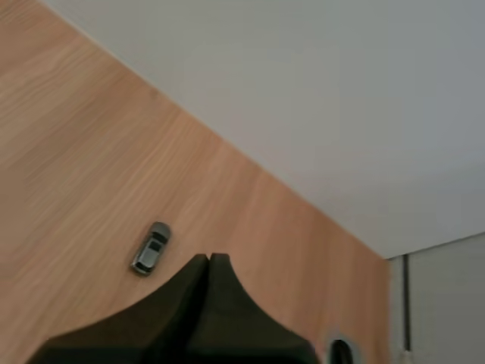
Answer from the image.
* **the car near (154,244) real width:** 24 mm
* **max dimension of the car near (154,244):** 65 mm
